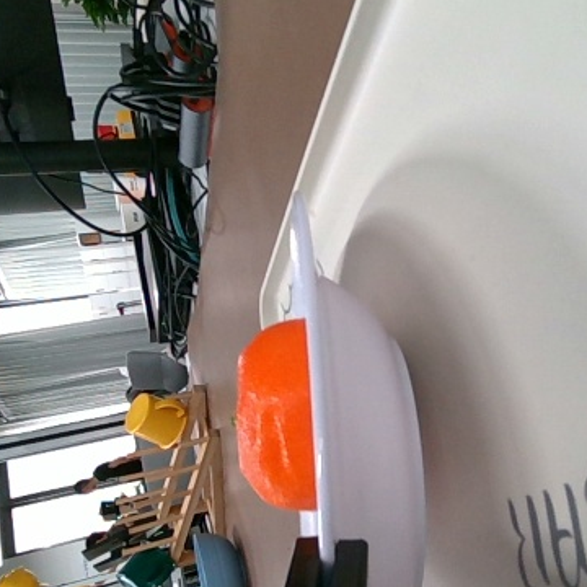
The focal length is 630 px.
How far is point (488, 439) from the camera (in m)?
0.21
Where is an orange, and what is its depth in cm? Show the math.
Location: (274, 400)
Opposite edges: (269, 326), (278, 505)
Span in pixels = √((278 - 269)² + (505 - 326)²) = 179 px
True span ≈ 6.8 cm
Distance = focal length · true span / span in pixels = 630 · 6.8 / 179 = 23.9 cm
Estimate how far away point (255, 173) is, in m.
0.48
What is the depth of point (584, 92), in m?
0.15
